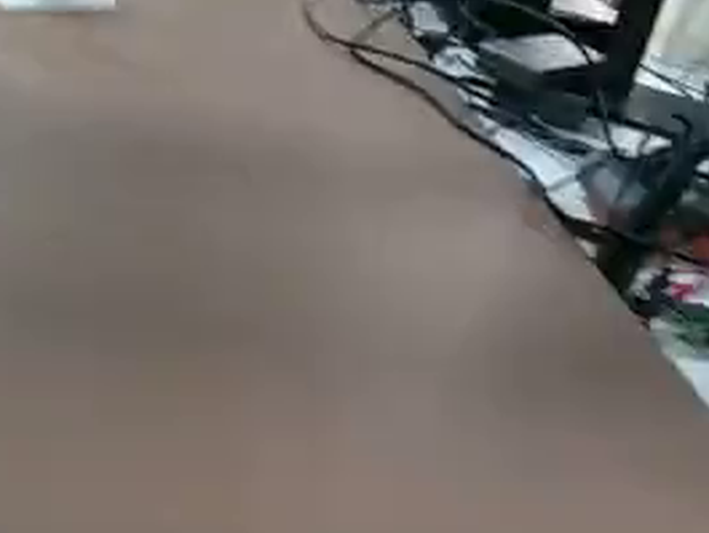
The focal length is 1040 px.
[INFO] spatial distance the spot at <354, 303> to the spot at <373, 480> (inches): 5.4
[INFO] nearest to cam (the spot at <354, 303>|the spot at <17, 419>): spot at <17, 419>
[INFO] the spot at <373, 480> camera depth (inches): 14.2
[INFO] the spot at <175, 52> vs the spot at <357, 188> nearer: spot at <357, 188>
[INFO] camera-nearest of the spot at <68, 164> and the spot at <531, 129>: spot at <68, 164>
